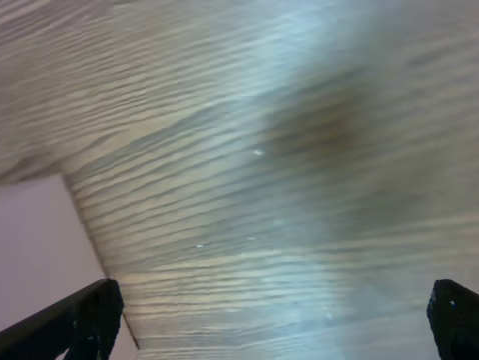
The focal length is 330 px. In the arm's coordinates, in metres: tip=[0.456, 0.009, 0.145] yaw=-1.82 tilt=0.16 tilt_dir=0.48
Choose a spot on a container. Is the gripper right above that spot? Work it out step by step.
Container: pixel (14, 254)
Going straight down, the gripper lands at: (293, 163)
Error right in the image ~ -0.174 m
Error up in the image ~ -0.049 m
Image right, in the arm's axes = (cos(yaw), sin(yaw)) = (cos(-1.82), sin(-1.82)) = (-0.247, -0.969)
Image up, in the arm's axes = (-sin(yaw), cos(yaw)) = (0.969, -0.247)
Move = error right * image right + error up * image up = -0.174 * (-0.247, -0.969) + (-0.049) * (0.969, -0.247) = (-0.005, 0.181) m
Goal = tip + move = (0.456, 0.009) + (-0.005, 0.181) = (0.451, 0.190) m
Length of the move = sqrt((-0.005)**2 + 0.181**2) = 0.181 m
Lined up (within 0.02 m)? 0.181 >= 0.02, so no
